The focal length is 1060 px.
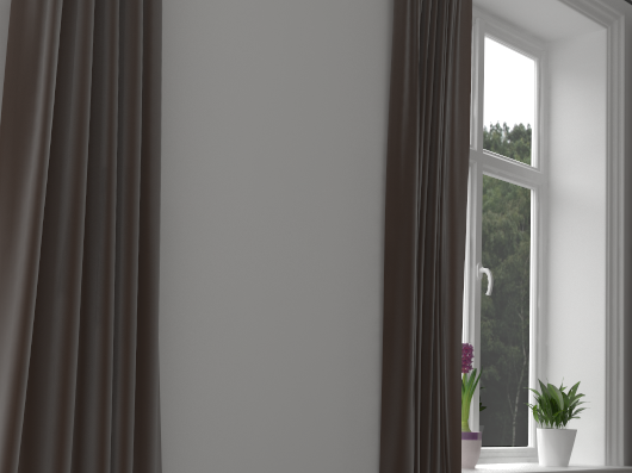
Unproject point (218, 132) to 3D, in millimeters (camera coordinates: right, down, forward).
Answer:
(-269, -285, 2939)

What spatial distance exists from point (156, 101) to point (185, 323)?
1.93 feet

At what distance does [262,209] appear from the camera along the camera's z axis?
304cm

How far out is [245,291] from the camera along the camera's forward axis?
2960mm

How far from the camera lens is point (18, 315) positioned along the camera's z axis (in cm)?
224

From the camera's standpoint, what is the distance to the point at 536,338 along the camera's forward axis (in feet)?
15.7

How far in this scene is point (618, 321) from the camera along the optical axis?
4650 mm

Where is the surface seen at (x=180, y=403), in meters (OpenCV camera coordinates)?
(-0.36, 0.44, 2.75)

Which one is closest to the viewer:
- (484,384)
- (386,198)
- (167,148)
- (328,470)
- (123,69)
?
(123,69)

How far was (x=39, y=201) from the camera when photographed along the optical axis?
2292 millimetres

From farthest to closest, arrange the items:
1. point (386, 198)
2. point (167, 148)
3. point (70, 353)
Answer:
point (386, 198), point (167, 148), point (70, 353)

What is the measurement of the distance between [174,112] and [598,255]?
250 cm

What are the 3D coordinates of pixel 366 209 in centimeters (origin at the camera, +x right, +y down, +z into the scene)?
(16, -9, 340)

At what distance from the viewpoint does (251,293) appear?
9.76 ft

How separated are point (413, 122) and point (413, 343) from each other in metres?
0.72

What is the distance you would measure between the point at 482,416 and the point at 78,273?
2.52m

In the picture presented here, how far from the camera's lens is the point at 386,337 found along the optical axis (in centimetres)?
338

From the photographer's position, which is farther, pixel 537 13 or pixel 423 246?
pixel 537 13

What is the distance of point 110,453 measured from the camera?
2346 millimetres

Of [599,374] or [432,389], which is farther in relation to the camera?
[599,374]

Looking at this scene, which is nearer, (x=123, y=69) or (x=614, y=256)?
(x=123, y=69)

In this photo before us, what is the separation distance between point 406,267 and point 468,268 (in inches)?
42.4

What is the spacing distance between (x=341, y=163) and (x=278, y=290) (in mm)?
500
